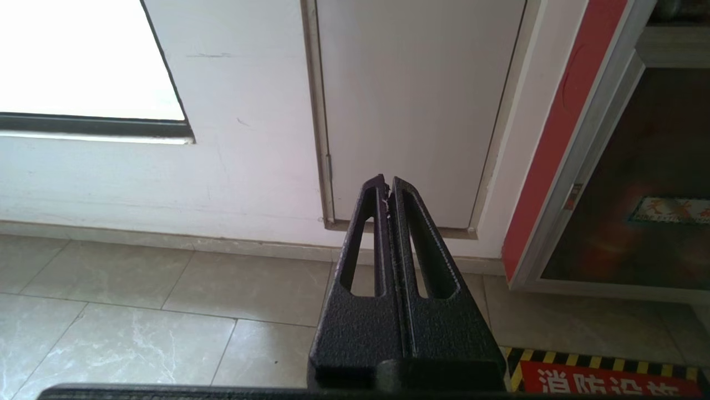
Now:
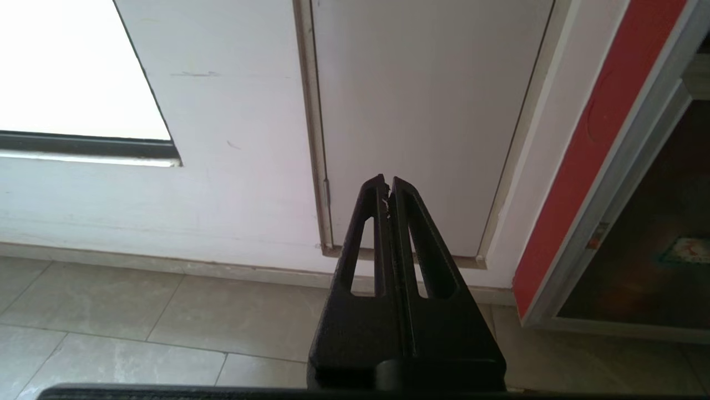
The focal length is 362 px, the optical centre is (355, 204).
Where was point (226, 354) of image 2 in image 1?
[236, 320]
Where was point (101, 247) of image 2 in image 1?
[116, 225]
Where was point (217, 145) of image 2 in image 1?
[228, 123]
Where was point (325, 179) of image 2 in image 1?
[327, 154]
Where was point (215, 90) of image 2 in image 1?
[227, 70]
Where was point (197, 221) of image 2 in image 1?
[207, 197]
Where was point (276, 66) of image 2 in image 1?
[283, 47]
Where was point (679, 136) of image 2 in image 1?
[637, 101]
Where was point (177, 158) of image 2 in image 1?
[191, 136]
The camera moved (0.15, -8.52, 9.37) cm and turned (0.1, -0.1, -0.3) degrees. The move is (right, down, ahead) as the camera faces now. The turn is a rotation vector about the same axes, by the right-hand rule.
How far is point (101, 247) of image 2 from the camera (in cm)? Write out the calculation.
In image 1: (116, 225)
Lens distortion: small
Corrected for the turn = (116, 225) rotated by (-0.1, 0.1, 0.3) degrees = (117, 224)
Shift in y = 224 − 247 = -23 px
Pixels from centre = 224 − 204 = 20 px
Depth = (focal length × move down − pixels from centre × move ahead) / shift = (362 × (-8.52) − 20 × 9.37) / (-23) = (-3084.24 − 187.4) / (-23) = -3271.64 / (-23) = 142.2 cm
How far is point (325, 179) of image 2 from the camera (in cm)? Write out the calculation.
In image 1: (327, 154)
Lens distortion: small
Corrected for the turn = (327, 154) rotated by (-0.1, 0.1, 0.3) degrees = (328, 155)
Shift in y = 155 − 179 = -24 px
Pixels from centre = 155 − 204 = -49 px
Depth = (focal length × move down − pixels from centre × move ahead) / shift = (362 × (-8.52) − (-49) × 9.37) / (-24) = (-3084.24 − (-459.13)) / (-24) = -2625.11 / (-24) = 109.4 cm
